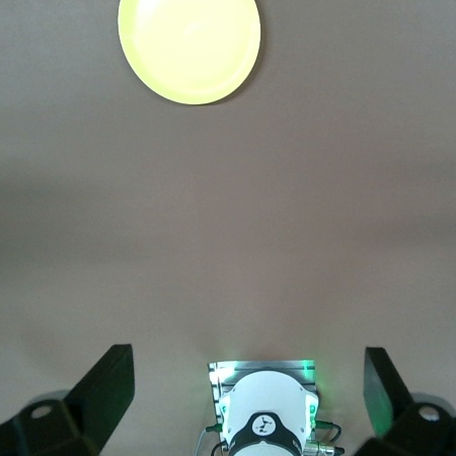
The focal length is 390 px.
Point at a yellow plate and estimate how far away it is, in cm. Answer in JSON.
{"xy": [190, 24], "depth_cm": 51.7}
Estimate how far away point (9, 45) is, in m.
0.533
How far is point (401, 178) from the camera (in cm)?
59.2
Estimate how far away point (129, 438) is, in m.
0.799
